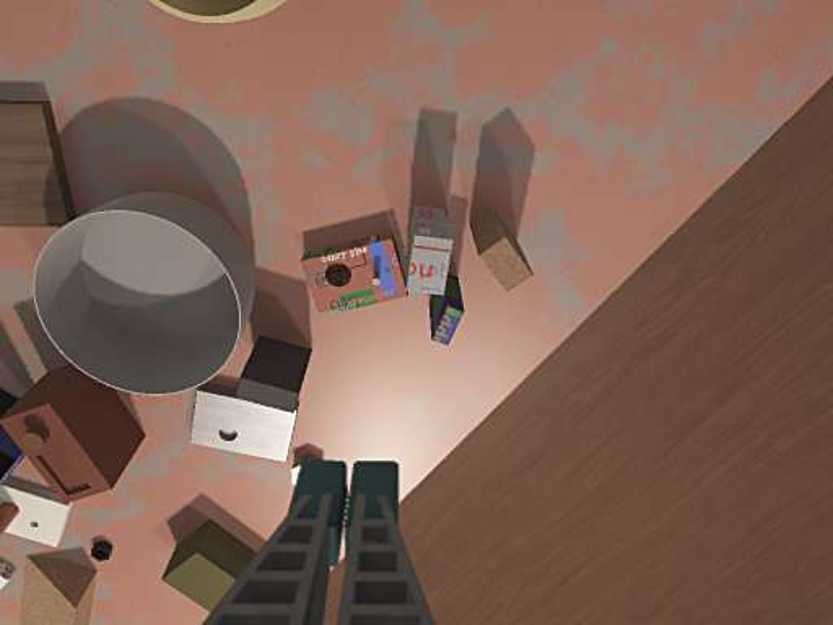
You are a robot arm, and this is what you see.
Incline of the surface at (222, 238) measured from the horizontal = 87°
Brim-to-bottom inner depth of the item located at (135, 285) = 57 millimetres
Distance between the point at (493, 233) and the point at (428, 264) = 47 millimetres
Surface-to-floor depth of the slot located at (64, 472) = 4 millimetres
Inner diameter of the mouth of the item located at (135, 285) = 131 millimetres
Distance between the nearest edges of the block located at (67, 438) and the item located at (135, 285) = 33 millimetres
